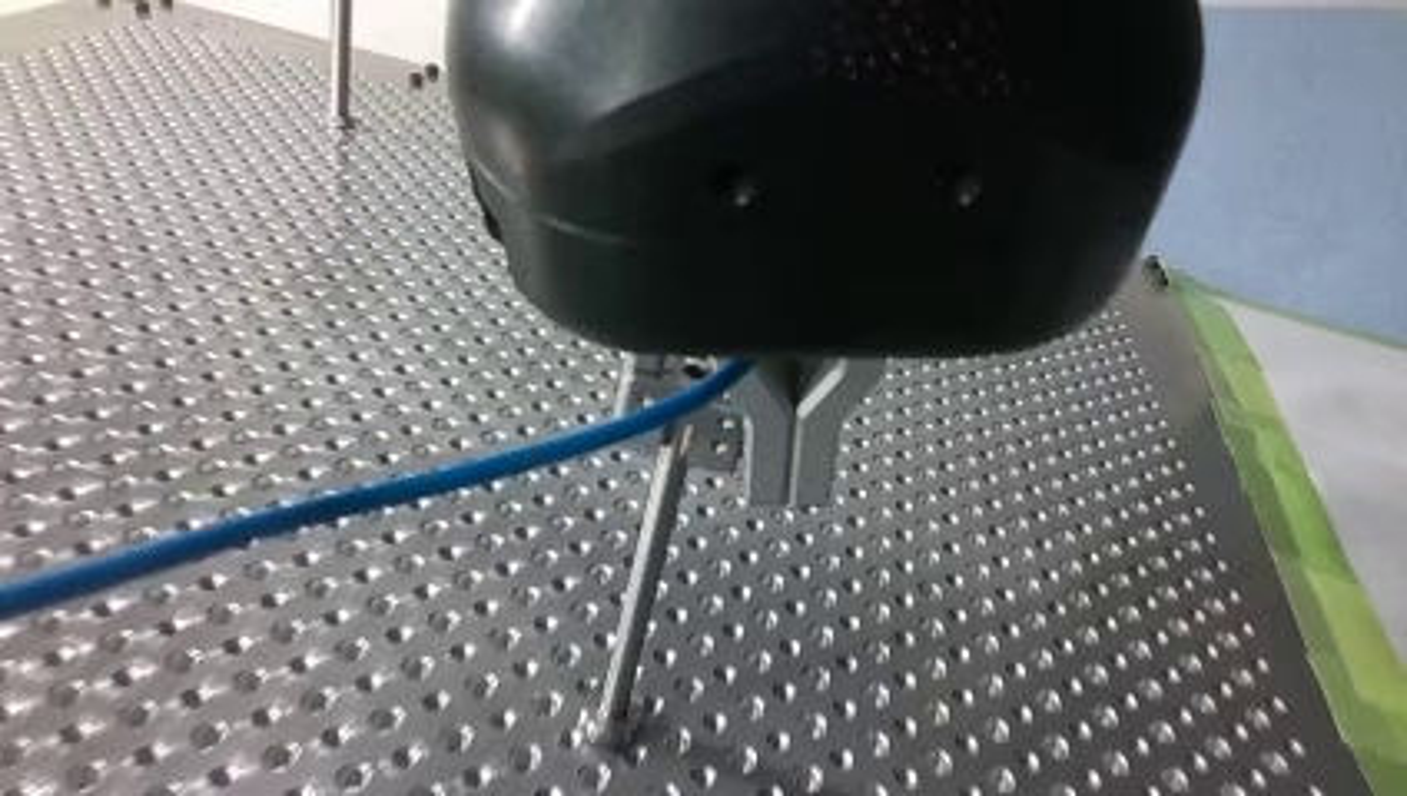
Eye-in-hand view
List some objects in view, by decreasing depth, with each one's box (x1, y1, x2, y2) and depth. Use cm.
metal post: [329, 0, 352, 129], 62.2 cm
green tape: [1175, 275, 1407, 796], 40.7 cm
metal post: [591, 425, 694, 746], 29.2 cm

